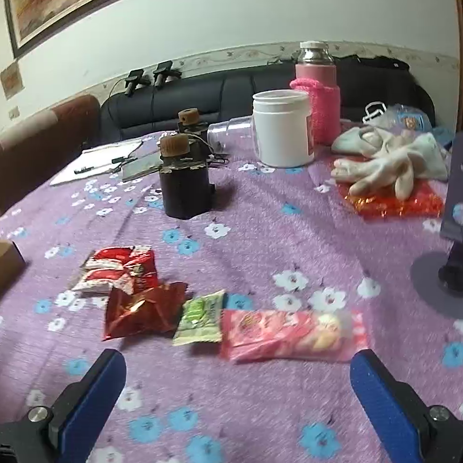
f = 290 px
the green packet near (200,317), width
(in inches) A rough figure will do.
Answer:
Approximately 1 in.
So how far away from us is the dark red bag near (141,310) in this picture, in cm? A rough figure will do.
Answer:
Approximately 20 cm.
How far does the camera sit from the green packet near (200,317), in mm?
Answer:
Approximately 194 mm.
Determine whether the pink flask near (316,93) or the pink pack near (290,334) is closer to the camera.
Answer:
The pink pack.
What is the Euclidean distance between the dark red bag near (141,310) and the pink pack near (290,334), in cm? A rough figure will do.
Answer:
Approximately 11 cm.
